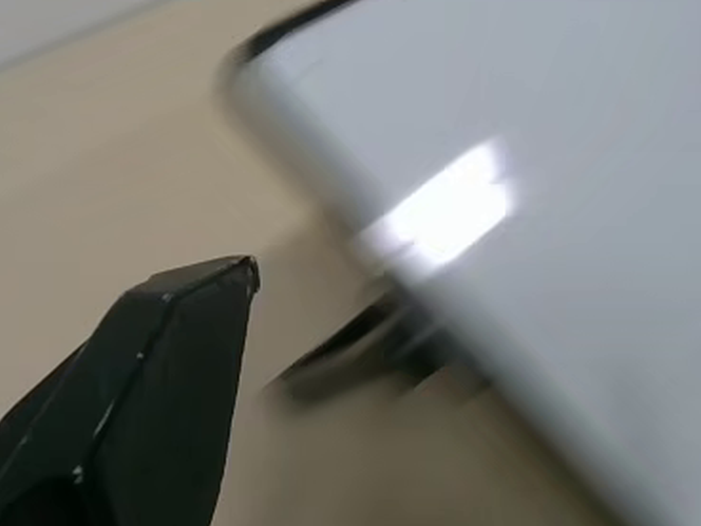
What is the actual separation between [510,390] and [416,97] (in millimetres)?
70

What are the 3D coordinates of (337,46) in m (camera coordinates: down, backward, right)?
(-0.051, -0.173, -0.003)

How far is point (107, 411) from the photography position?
0.066m

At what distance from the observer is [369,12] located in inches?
7.00

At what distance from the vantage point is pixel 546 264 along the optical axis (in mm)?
164

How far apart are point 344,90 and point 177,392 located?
10.7 cm

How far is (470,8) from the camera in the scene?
186mm

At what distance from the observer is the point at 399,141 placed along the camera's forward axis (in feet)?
0.550

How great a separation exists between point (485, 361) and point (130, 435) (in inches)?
3.96

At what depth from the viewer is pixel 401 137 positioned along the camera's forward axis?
168mm

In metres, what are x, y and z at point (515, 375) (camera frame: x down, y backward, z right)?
(0.023, -0.154, 0.035)

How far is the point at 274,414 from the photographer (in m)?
0.244

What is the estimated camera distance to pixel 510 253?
0.536 feet

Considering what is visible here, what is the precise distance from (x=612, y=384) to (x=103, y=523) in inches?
4.54

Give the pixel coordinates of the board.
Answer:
(671,118)
